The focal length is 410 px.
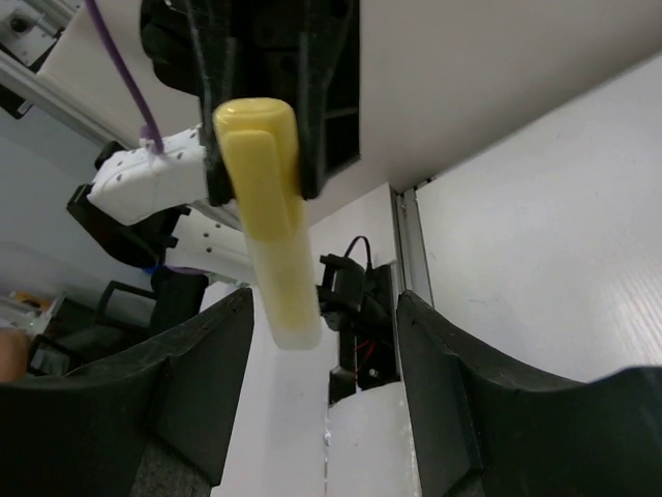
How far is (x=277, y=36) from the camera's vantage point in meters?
0.182

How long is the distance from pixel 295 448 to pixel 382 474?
0.562 feet

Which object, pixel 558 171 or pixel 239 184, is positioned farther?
pixel 558 171

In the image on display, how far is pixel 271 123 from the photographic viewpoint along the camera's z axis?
0.383 ft

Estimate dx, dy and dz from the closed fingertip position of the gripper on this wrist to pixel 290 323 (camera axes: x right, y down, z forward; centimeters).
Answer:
(-1.6, 1.4, 2.5)

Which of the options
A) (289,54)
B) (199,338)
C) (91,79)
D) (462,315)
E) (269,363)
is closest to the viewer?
(199,338)

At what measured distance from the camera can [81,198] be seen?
1.319 ft

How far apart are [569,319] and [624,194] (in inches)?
6.77

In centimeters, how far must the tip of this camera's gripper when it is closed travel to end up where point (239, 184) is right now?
5.1

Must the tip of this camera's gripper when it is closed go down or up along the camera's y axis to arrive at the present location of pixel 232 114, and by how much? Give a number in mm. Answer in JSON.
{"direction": "up", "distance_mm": 57}

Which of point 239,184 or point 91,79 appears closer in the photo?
point 239,184

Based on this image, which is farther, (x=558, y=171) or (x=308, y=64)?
(x=558, y=171)

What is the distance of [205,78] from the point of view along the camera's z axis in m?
0.144

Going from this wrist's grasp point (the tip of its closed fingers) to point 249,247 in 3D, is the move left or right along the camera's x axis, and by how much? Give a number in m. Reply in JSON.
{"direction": "left", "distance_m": 0.027}

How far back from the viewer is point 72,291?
2681mm

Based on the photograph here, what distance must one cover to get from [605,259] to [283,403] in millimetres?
524

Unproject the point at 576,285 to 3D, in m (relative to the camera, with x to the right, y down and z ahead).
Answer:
(0.275, 0.046, 0.469)

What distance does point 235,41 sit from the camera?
0.150 metres

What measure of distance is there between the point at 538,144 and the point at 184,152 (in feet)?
1.684

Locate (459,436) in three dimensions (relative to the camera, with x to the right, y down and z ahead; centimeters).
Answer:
(2.1, 3.3, 7.0)

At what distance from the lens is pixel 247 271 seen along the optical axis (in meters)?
0.507

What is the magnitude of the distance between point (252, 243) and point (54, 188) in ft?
9.777

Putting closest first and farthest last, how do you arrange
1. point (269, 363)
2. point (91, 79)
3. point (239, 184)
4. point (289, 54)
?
1. point (239, 184)
2. point (289, 54)
3. point (91, 79)
4. point (269, 363)

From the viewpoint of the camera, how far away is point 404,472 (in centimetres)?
48.1

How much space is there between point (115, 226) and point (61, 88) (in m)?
0.385

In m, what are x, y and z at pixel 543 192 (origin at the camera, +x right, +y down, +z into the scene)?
(0.284, -0.075, 0.563)

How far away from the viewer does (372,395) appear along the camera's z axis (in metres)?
0.569
